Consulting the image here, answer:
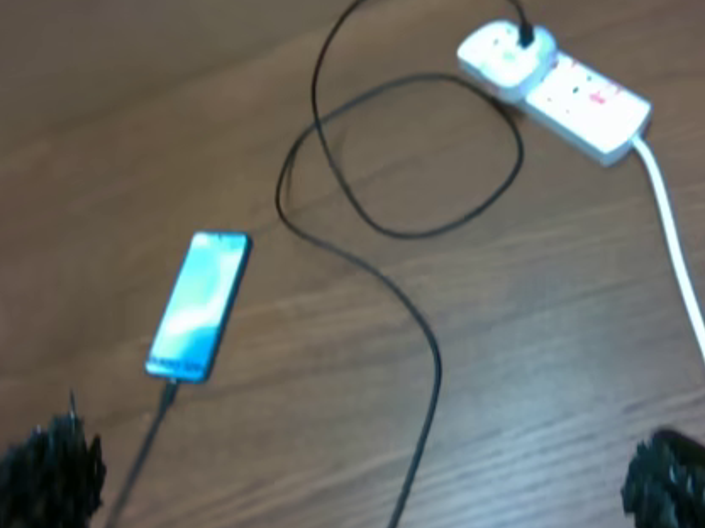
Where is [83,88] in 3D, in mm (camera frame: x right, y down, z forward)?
(-370, -243, 768)

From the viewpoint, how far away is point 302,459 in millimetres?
469

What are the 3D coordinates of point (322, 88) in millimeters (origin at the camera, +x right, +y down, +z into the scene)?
(-35, -209, 654)

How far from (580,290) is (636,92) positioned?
0.682ft

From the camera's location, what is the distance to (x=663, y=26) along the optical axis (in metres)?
0.519

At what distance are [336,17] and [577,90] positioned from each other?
348mm

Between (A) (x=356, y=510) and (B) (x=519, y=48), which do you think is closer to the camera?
(A) (x=356, y=510)

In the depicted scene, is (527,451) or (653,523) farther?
(527,451)

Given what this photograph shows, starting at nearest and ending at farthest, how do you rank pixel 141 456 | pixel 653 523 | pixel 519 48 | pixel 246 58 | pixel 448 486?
pixel 653 523 → pixel 448 486 → pixel 519 48 → pixel 141 456 → pixel 246 58

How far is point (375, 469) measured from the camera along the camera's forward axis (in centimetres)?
44.3

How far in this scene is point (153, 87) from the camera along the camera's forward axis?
0.775 meters

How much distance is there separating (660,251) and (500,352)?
153 millimetres

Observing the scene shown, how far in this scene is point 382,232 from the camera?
536mm

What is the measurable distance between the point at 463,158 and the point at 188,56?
0.422 m

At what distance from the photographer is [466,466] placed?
0.418 m

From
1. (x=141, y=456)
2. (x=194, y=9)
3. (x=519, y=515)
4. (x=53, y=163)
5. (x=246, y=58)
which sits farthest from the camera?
(x=53, y=163)

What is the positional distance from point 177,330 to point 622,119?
0.467 meters

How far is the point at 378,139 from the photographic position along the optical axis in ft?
1.932

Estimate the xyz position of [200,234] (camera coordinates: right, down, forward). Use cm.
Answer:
(-16.6, -3.3, 61.3)

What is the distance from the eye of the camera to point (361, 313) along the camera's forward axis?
0.507 metres

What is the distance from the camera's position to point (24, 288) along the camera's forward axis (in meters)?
0.693

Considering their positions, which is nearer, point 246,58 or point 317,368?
point 317,368

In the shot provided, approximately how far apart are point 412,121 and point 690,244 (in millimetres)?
294
